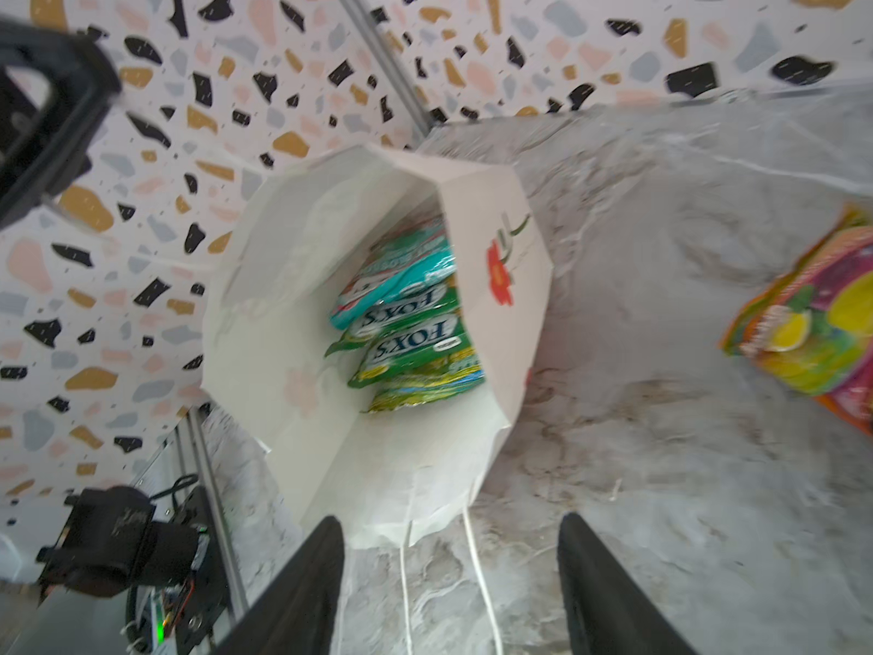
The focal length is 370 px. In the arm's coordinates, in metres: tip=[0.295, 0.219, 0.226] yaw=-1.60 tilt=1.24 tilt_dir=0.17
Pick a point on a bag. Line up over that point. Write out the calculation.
Bag: pixel (275, 351)
Going straight down, the gripper lands at: (614, 610)
Error right in the image: about -0.176 m
Error up in the image: about 0.149 m
Image right, in the arm's axes = (cos(yaw), sin(yaw)) = (cos(-1.60), sin(-1.60)) = (-0.029, -1.000)
Image up, in the arm's axes = (-sin(yaw), cos(yaw)) = (1.000, -0.029)
Move = error right * image right + error up * image up = -0.176 * (-0.029, -1.000) + 0.149 * (1.000, -0.029) = (0.154, 0.172) m
New position = tip + move = (0.295, 0.219) + (0.154, 0.172) = (0.449, 0.391) m
Distance to move = sqrt(0.154^2 + 0.172^2) = 0.231 m
Lined up to begin with (within 0.02 m)? 0.231 >= 0.02, so no
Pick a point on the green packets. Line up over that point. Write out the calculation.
Green packets: pixel (414, 345)
Going straight down, the gripper lands at: (614, 610)
Error right in the image: about -0.099 m
Error up in the image: about 0.172 m
Image right, in the arm's axes = (cos(yaw), sin(yaw)) = (cos(-1.60), sin(-1.60)) = (-0.029, -1.000)
Image up, in the arm's axes = (-sin(yaw), cos(yaw)) = (1.000, -0.029)
Move = error right * image right + error up * image up = -0.099 * (-0.029, -1.000) + 0.172 * (1.000, -0.029) = (0.175, 0.094) m
New position = tip + move = (0.295, 0.219) + (0.175, 0.094) = (0.470, 0.313) m
Distance to move = sqrt(0.175^2 + 0.094^2) = 0.199 m
Lined up to begin with (within 0.02 m)? 0.199 >= 0.02, so no
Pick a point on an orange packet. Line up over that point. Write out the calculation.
Orange packet: pixel (869, 340)
Going straight down, the gripper lands at: (614, 610)
Error right in the image: about 0.178 m
Error up in the image: about 0.103 m
Image right, in the arm's axes = (cos(yaw), sin(yaw)) = (cos(-1.60), sin(-1.60)) = (-0.029, -1.000)
Image up, in the arm's axes = (-sin(yaw), cos(yaw)) = (1.000, -0.029)
Move = error right * image right + error up * image up = 0.178 * (-0.029, -1.000) + 0.103 * (1.000, -0.029) = (0.098, -0.181) m
New position = tip + move = (0.295, 0.219) + (0.098, -0.181) = (0.393, 0.038) m
Distance to move = sqrt(0.098^2 + (-0.181)^2) = 0.206 m
Lined up to begin with (within 0.02 m)? 0.206 >= 0.02, so no
